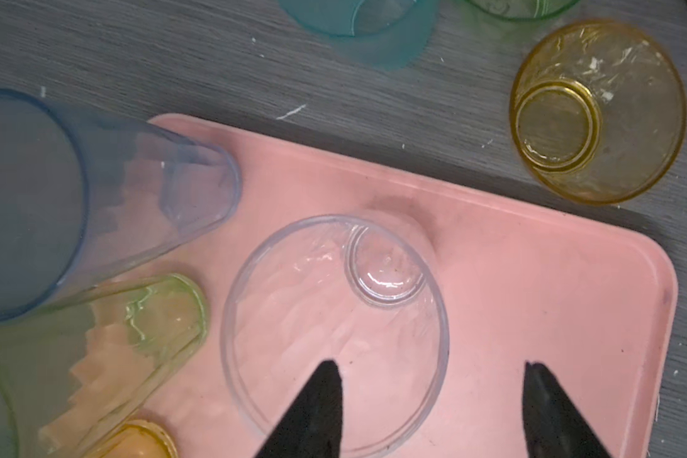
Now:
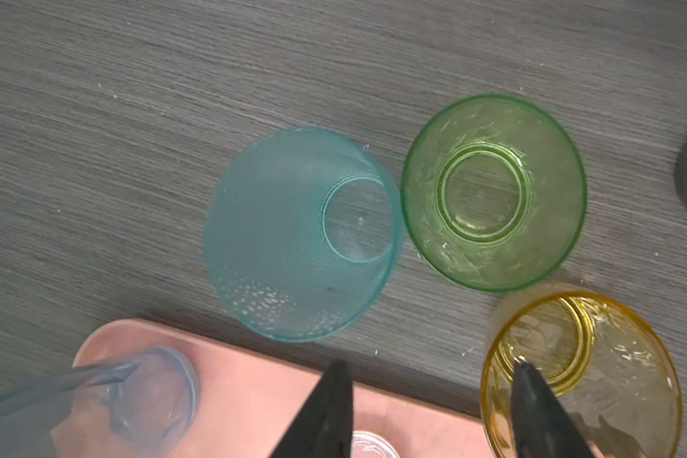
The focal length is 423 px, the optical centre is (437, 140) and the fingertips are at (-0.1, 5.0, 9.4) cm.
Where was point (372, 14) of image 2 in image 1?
out of view
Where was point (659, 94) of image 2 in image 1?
out of view
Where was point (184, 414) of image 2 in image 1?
[225, 200]
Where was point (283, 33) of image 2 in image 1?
out of view
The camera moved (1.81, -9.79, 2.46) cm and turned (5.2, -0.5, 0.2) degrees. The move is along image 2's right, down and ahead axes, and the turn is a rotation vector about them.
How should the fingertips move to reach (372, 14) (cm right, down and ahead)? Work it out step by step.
In image 1: out of view, so can't triangulate
Estimated depth ≈ 30.2 cm
Right of the camera ≈ -4.7 cm
Down from the camera ≈ -8.4 cm
From the fingertips = (right, down, depth) - fingertips = (-4.7, -8.4, 30.2) - (-0.1, 5.0, 9.4) = (-4.6, -13.4, 20.8) cm
Would closing now pinch that exact spot? no
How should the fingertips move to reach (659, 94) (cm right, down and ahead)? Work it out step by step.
In image 1: out of view, so can't triangulate
Estimated depth ≈ 28.4 cm
Right of the camera ≈ 15.0 cm
Down from the camera ≈ -2.9 cm
From the fingertips = (right, down, depth) - fingertips = (15.0, -2.9, 28.4) - (-0.1, 5.0, 9.4) = (15.1, -7.9, 19.0) cm
Would closing now pinch that exact spot? no
